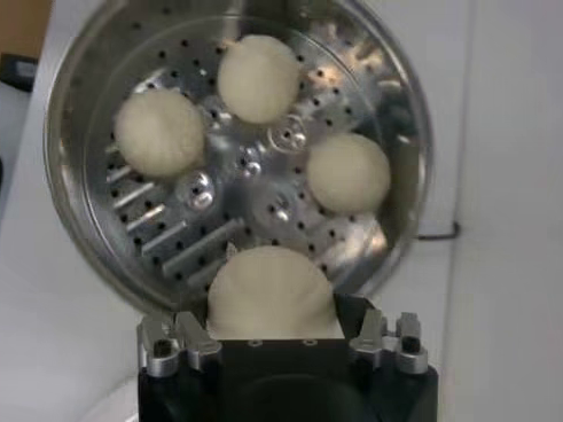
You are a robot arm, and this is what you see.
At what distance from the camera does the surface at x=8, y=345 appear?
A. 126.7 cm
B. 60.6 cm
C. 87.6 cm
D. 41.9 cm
D

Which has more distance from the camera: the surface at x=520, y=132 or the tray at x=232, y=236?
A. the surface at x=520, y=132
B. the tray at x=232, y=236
A

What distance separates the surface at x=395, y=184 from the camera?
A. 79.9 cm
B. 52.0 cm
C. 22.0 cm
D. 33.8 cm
D

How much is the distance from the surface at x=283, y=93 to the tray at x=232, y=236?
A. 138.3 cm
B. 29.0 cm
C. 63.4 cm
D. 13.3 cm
D

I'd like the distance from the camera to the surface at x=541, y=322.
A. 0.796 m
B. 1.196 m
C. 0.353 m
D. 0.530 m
D

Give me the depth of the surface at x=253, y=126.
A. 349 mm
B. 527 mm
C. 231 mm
A

